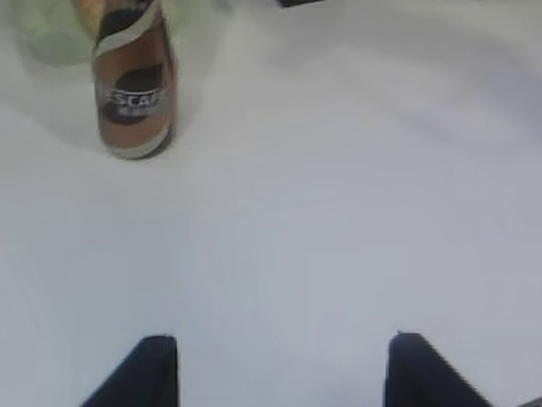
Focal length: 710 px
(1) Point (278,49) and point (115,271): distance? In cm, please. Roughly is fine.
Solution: 27
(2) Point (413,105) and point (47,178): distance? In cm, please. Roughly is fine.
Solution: 30
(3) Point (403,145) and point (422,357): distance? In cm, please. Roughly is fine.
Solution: 47
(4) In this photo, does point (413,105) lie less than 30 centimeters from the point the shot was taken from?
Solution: No
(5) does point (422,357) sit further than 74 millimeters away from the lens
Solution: Yes
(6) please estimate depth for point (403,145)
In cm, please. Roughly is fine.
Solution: 57
